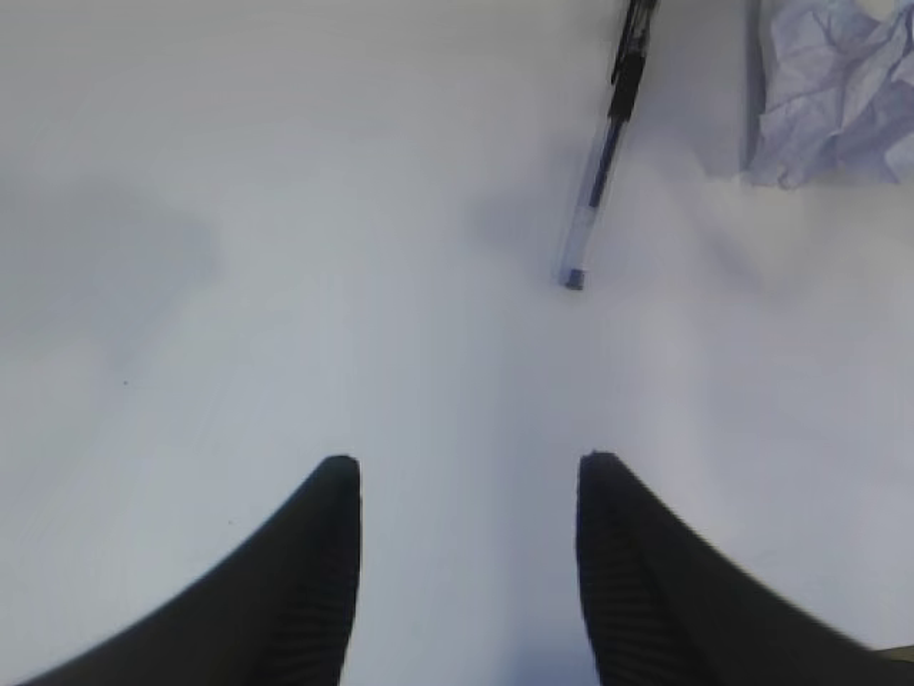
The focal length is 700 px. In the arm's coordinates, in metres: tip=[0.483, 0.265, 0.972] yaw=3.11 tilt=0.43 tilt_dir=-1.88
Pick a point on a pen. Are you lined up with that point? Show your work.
Pen: pixel (636, 32)
Spot straight below the gripper: (407, 411)
Gap right in the image ≈ 0.103 m
Gap up in the image ≈ 0.177 m
Image right, in the arm's axes = (cos(yaw), sin(yaw)) = (cos(3.11), sin(3.11)) = (-1.000, 0.032)
Image up, in the arm's axes = (-sin(yaw), cos(yaw)) = (-0.032, -1.000)
Move = gap right · image right + gap up · image up = 0.103 · (-1.000, 0.032) + 0.177 · (-0.032, -1.000) = (-0.109, -0.174) m
Goal = tip + move = (0.483, 0.265) + (-0.109, -0.174) = (0.374, 0.091) m
Distance to move = √((-0.109)² + (-0.174)²) = 0.205 m
Lined up (within 0.02 m)? 0.205 ≥ 0.02, so no
